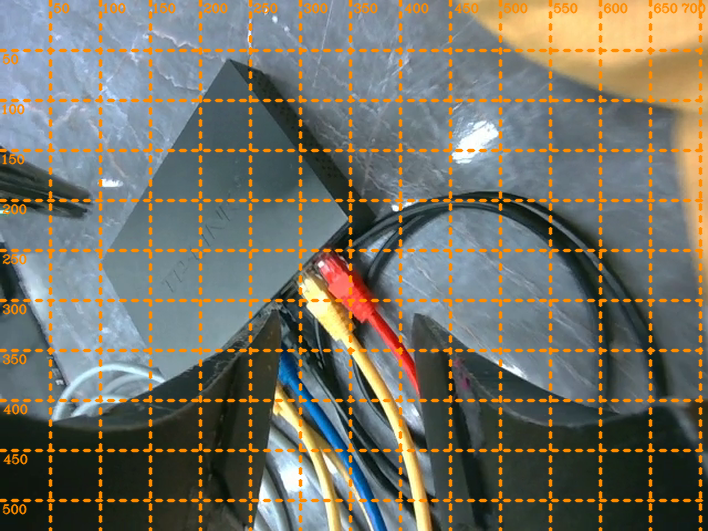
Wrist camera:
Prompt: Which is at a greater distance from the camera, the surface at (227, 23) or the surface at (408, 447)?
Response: The surface at (227, 23).

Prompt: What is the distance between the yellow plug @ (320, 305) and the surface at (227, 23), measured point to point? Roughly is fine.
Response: 6 inches.

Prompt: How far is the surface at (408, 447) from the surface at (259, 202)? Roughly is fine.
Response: 5 inches.

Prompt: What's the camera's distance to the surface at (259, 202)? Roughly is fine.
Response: 8 inches.

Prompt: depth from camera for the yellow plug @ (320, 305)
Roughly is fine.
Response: 8 inches.

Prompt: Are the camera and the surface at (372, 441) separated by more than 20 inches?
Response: No.

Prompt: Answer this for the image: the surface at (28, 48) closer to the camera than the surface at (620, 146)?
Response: No.

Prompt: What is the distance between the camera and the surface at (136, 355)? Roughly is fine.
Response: 12 inches.

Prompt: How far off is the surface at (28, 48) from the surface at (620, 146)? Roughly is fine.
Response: 16 inches.

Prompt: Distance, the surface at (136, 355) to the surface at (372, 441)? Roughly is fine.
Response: 8 inches.

